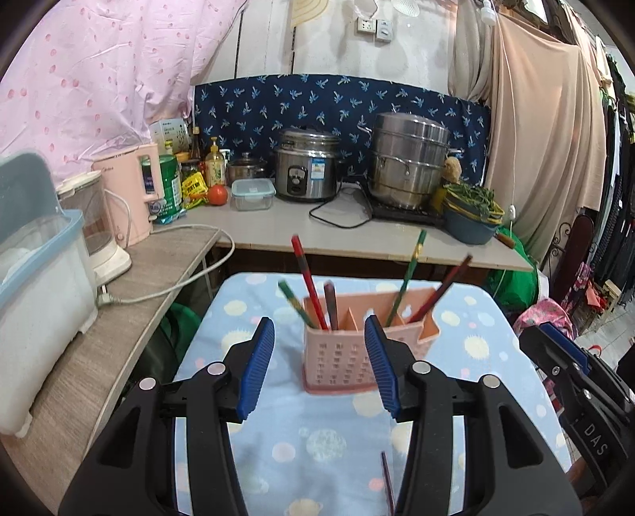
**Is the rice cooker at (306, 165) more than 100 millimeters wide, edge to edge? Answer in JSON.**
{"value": true}

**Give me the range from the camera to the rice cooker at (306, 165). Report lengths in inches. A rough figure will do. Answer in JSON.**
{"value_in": 31}

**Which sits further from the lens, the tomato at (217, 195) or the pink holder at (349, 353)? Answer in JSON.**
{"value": "tomato"}

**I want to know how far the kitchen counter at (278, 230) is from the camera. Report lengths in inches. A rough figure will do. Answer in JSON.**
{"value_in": 27}

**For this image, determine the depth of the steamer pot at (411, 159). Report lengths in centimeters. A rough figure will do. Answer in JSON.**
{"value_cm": 69}

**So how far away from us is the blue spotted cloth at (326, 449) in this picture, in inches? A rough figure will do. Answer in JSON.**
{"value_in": 10}

